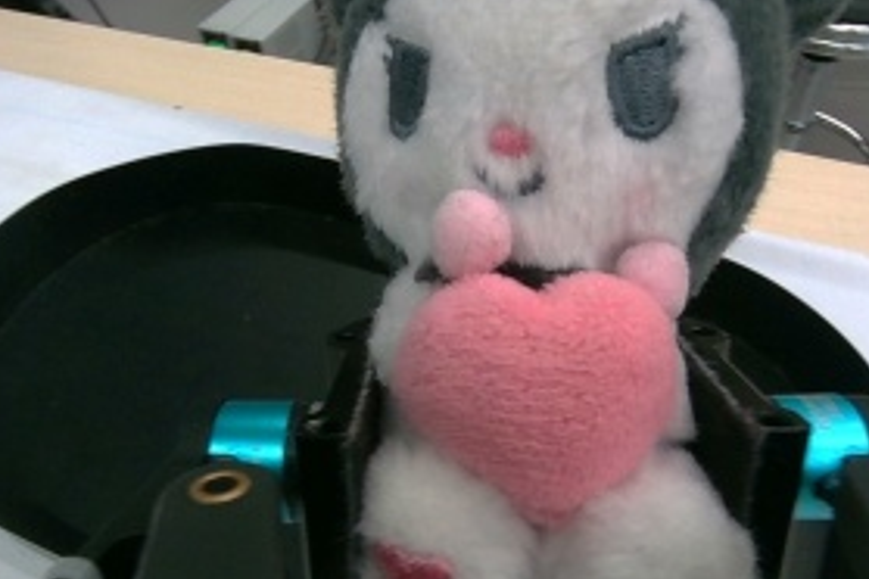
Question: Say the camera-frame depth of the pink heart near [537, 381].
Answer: I'd estimate 69 millimeters.

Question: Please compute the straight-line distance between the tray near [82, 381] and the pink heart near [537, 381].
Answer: Close to 210 millimeters.

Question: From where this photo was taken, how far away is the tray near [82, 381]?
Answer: About 230 millimeters from the camera.

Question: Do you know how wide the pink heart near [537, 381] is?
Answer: About 29 millimeters, judging by the image.

